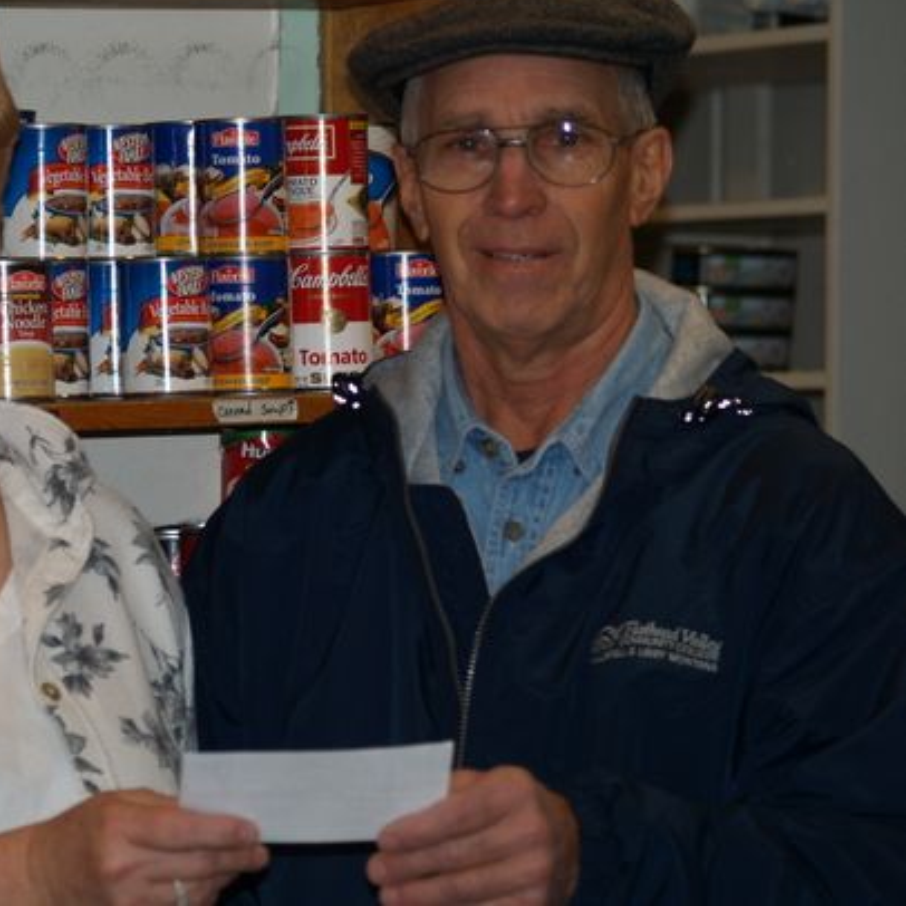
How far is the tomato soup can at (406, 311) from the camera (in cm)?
307.0
